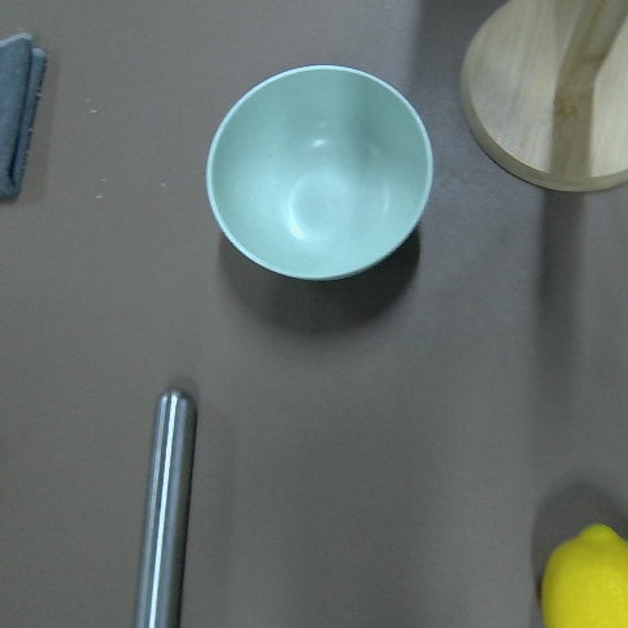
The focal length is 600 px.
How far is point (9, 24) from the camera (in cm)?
46.6
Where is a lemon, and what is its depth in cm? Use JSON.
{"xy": [601, 582], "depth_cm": 29.8}
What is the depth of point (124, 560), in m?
0.38
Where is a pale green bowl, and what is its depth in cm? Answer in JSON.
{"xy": [321, 162], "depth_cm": 41.1}
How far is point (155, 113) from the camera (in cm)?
43.9
